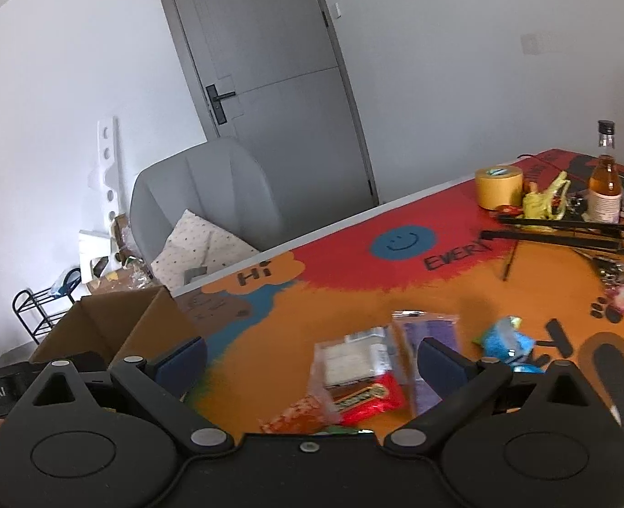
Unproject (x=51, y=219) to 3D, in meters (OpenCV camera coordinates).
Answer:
(-1.565, -0.212, 1.601)

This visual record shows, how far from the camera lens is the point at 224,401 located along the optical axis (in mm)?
299

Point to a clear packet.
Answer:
(355, 360)

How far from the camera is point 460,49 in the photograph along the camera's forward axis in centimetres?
85.3

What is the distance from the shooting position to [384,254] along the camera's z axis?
45.0 centimetres

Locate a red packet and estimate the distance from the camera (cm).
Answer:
(368, 397), 23.9 cm

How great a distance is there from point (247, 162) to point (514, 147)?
0.808m

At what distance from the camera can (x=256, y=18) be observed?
1.530m

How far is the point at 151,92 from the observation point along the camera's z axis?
154.3 cm

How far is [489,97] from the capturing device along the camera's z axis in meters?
0.842

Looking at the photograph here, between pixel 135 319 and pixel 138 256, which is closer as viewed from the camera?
pixel 135 319

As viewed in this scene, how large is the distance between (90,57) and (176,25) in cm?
51.6

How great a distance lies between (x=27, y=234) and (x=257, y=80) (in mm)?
1704

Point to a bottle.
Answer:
[605,185]

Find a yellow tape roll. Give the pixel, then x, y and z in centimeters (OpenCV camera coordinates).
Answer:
[499,186], at (27.5, -10.0, 43.9)

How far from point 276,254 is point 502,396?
0.481 m

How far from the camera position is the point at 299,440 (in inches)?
2.22

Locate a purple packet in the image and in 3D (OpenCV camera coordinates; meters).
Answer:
(440,329), at (0.110, 0.064, 0.273)

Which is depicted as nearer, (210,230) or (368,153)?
(210,230)

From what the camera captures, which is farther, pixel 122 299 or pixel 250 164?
pixel 250 164

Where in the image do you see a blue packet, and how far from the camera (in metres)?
[507, 342], 0.229 metres

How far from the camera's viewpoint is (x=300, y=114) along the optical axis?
1.818m

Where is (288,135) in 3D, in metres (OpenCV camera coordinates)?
(-0.130, -0.673, 1.852)
